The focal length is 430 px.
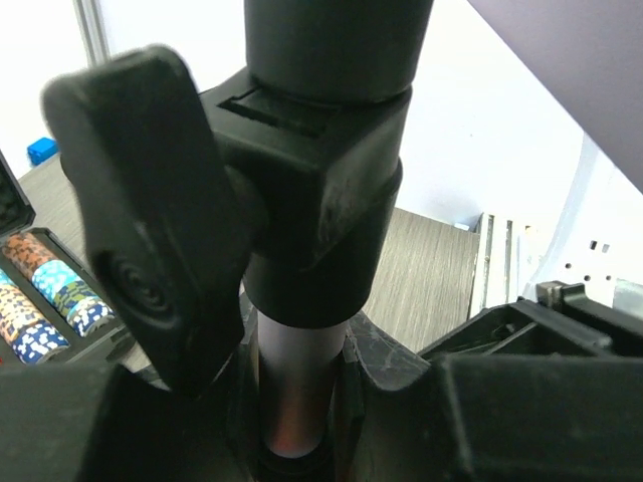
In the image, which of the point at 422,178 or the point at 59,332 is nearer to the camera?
the point at 59,332

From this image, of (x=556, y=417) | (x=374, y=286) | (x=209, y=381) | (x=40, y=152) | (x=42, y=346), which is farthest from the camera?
(x=40, y=152)

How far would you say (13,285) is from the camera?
44.8 cm

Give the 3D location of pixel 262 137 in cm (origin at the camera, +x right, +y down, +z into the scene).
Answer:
(-0.8, -1.3, 5.6)

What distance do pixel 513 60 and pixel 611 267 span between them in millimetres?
284

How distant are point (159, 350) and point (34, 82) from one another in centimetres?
80.4

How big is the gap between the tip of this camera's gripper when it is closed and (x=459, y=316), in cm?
47.7

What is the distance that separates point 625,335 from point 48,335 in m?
0.451

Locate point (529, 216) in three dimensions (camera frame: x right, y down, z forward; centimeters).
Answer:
(33.5, -4.0, 71.2)

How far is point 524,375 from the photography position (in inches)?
1.34

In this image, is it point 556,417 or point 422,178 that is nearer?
point 556,417

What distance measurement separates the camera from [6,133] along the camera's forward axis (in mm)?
649

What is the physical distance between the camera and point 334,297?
7.9 centimetres

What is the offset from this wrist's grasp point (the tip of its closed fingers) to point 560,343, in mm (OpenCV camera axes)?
(97, 19, 14)

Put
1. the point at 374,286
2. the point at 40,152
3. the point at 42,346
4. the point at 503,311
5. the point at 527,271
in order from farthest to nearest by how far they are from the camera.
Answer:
1. the point at 40,152
2. the point at 527,271
3. the point at 374,286
4. the point at 42,346
5. the point at 503,311

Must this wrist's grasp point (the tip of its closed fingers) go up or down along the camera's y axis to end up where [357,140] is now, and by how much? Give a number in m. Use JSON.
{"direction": "up", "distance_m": 0.032}

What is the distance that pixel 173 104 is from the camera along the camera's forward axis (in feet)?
0.134

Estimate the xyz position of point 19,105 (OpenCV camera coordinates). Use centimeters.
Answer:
(-47.5, -21.3, 65.8)

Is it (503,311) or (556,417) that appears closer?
(556,417)

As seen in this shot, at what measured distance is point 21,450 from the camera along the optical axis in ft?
0.095

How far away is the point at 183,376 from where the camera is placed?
0.056m

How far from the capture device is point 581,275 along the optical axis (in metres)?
0.447

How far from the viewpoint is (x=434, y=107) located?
2.105 feet

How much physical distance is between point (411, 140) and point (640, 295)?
15.83 inches

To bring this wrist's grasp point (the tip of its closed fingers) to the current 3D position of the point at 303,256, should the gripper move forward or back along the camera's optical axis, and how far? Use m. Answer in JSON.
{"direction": "back", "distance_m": 0.088}

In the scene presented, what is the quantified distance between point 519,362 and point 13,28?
81.0cm

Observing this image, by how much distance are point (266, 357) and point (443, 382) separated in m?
0.061
